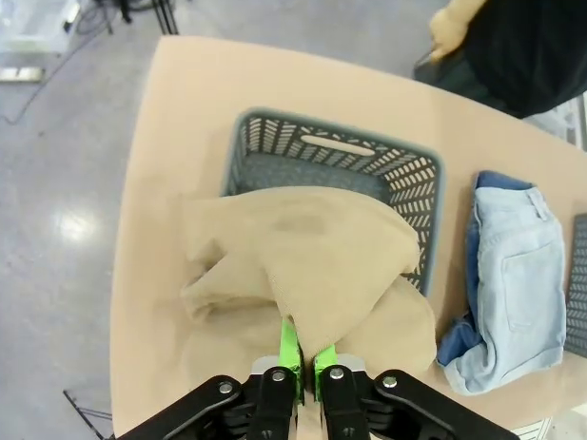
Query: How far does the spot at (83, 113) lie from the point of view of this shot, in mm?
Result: 1205mm.
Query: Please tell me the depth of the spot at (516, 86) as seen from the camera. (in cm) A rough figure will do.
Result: 54cm.
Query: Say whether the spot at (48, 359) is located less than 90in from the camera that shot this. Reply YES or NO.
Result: YES.
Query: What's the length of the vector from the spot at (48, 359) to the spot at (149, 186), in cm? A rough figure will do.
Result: 133cm.
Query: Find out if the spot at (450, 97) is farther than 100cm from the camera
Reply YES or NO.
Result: NO.
